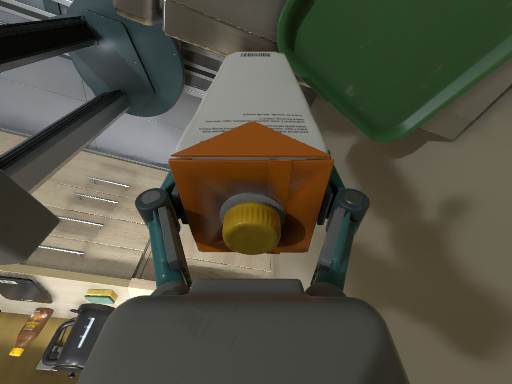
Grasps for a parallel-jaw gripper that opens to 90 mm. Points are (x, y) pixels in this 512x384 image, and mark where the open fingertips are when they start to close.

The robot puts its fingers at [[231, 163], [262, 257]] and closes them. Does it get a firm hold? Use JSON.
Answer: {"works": true}

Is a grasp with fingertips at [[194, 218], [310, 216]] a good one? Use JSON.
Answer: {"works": false, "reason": "blocked"}

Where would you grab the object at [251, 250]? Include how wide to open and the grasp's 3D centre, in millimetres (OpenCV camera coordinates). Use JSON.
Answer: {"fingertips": [[225, 165], [272, 255]], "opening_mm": 67, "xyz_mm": [-1, 14, 102]}

